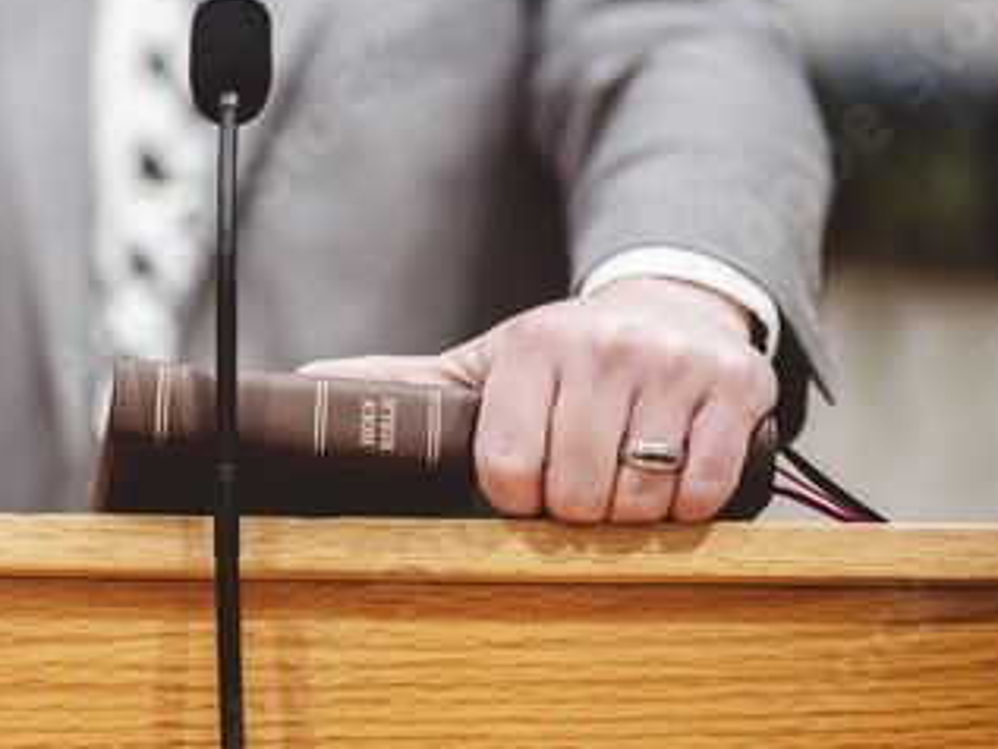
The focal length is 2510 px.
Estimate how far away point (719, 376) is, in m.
0.886
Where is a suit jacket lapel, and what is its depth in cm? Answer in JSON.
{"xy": [51, 92], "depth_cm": 149.9}
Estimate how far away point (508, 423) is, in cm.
87.3
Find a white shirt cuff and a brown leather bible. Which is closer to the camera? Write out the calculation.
White shirt cuff: at (691, 275), depth: about 101.6 cm
Brown leather bible: at (319, 448), depth: about 85.9 cm
Depths: 85.9 < 101.6
Closer to the camera: brown leather bible
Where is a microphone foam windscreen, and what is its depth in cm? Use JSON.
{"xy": [231, 55], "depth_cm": 86.4}
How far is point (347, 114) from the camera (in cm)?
144.7
